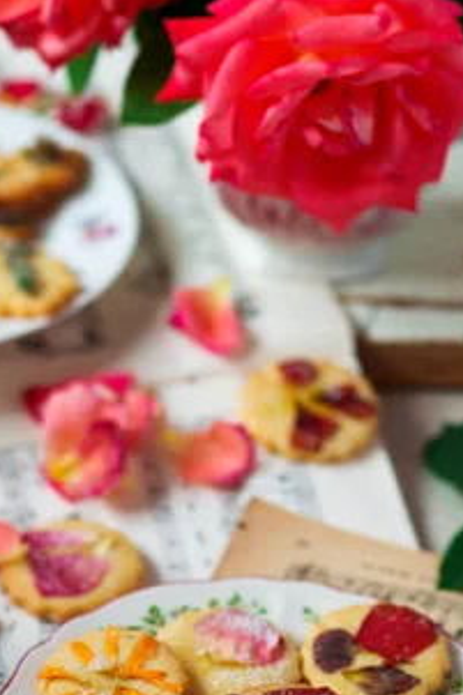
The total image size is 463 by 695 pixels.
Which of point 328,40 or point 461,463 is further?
point 461,463

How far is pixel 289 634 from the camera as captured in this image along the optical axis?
3.07 feet

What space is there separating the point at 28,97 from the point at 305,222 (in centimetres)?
38

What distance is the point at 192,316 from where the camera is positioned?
1.26 m

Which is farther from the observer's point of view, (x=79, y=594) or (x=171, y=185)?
(x=171, y=185)

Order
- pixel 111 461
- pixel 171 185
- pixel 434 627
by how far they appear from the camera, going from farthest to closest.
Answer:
pixel 171 185 → pixel 111 461 → pixel 434 627

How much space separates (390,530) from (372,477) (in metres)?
0.05

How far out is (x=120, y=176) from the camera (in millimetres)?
1353

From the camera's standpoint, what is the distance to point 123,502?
1.11 metres

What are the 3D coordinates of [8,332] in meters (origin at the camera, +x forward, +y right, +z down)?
(1.18, -0.15, -0.01)

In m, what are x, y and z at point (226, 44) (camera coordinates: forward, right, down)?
(0.98, 0.00, -0.17)

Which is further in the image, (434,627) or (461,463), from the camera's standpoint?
(461,463)

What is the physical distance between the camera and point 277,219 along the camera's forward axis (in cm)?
124

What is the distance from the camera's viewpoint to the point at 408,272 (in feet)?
4.37

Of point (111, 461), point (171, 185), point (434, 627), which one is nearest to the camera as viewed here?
point (434, 627)

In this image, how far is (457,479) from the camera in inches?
44.6

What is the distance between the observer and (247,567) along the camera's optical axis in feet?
3.44

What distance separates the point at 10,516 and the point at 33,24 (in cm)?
31

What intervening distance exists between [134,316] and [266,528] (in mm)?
263

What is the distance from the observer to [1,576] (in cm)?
103

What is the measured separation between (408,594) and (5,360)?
36cm

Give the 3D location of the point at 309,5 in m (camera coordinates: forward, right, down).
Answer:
(0.99, 0.05, -0.20)

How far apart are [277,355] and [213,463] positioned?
0.44 ft
